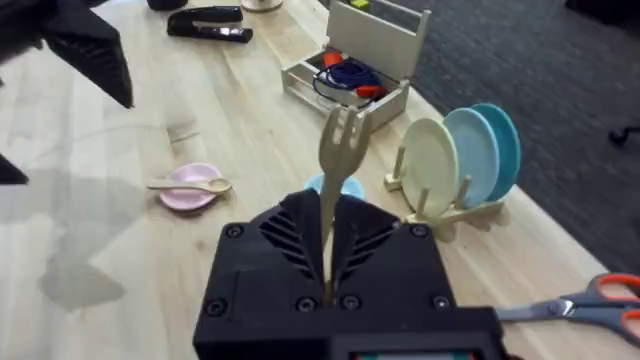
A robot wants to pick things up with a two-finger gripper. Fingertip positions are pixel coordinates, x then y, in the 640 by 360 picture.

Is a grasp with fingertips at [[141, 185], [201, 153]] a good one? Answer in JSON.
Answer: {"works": false, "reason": "misses"}

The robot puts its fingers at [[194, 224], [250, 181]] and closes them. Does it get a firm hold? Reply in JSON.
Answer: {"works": false, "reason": "slips"}

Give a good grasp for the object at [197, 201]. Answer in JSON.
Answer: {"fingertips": [[165, 212], [224, 173]]}

